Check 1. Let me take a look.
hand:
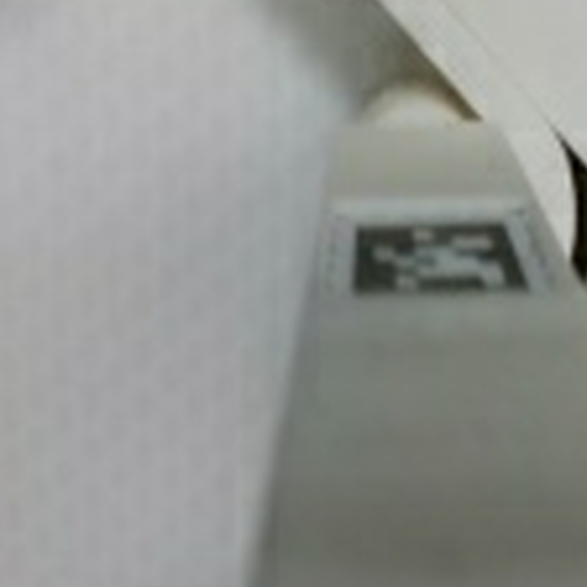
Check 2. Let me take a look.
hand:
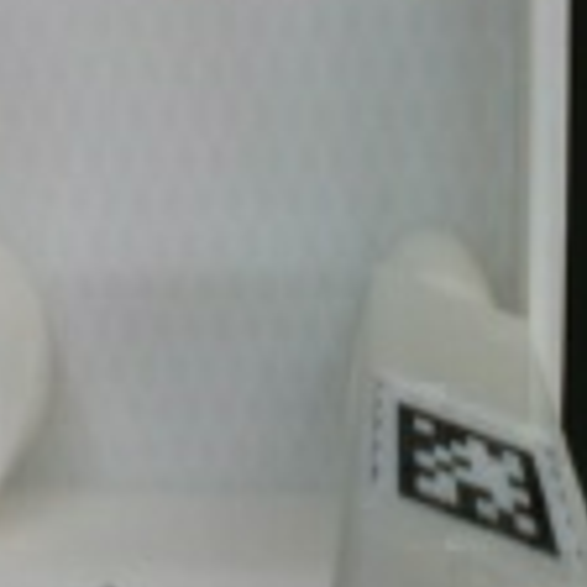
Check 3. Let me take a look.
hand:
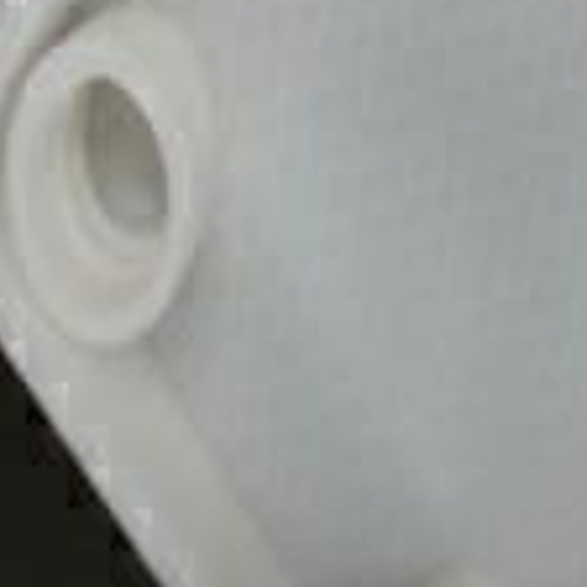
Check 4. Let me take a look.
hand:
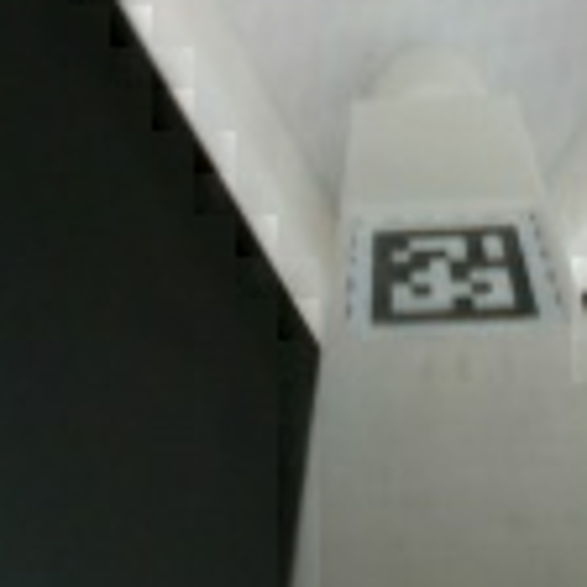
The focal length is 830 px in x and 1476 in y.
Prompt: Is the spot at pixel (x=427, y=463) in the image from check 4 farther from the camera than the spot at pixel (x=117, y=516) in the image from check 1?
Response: No.

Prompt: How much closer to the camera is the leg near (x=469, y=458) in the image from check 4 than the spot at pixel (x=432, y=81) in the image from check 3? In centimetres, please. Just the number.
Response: 9.8

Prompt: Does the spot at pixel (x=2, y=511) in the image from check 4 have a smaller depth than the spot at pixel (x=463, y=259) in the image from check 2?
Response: No.

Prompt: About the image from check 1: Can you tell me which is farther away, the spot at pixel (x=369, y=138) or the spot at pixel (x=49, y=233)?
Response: spot at pixel (x=49, y=233)

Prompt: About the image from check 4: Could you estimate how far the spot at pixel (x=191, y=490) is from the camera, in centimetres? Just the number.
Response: 20.6

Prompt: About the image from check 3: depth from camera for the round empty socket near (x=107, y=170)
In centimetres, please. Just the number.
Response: 18.5

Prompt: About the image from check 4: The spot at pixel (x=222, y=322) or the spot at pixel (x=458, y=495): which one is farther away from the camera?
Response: spot at pixel (x=222, y=322)

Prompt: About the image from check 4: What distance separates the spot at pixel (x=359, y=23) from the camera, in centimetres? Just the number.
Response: 17.9

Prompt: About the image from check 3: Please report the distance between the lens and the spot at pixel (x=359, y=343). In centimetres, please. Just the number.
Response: 18.7

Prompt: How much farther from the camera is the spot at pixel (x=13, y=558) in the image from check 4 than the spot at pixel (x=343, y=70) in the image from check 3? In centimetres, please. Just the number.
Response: 3.7

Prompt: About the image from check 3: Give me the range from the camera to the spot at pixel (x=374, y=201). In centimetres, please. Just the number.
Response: 18.1

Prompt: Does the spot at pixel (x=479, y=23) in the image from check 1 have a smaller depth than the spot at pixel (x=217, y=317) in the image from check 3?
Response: Yes.

